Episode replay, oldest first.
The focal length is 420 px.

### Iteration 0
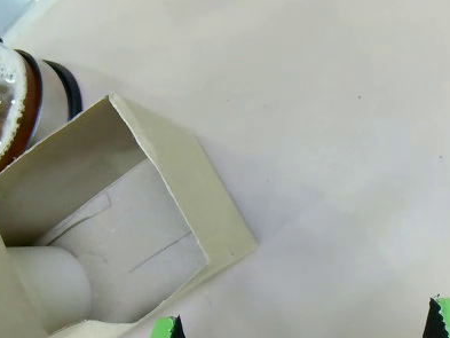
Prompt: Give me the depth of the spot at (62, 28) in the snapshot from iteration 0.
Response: 311 mm

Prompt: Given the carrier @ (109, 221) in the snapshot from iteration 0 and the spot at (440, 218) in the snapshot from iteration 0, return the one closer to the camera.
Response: the spot at (440, 218) in the snapshot from iteration 0


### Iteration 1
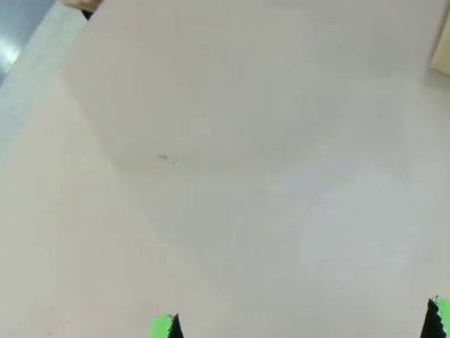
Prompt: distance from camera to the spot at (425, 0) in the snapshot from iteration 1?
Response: 368 mm

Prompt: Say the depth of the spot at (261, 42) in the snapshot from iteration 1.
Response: 387 mm

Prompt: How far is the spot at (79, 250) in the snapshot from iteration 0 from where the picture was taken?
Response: 273 mm

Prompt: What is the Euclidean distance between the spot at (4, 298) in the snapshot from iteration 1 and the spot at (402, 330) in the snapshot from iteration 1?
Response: 380 mm

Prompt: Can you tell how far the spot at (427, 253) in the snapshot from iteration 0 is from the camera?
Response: 211 mm

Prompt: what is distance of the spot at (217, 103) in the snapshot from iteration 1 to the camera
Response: 378 mm

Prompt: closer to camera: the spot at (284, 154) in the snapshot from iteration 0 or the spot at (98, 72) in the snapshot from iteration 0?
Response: the spot at (284, 154) in the snapshot from iteration 0

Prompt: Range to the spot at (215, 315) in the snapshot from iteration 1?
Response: 325 mm

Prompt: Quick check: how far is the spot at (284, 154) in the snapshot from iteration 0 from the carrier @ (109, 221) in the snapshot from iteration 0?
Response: 123 mm

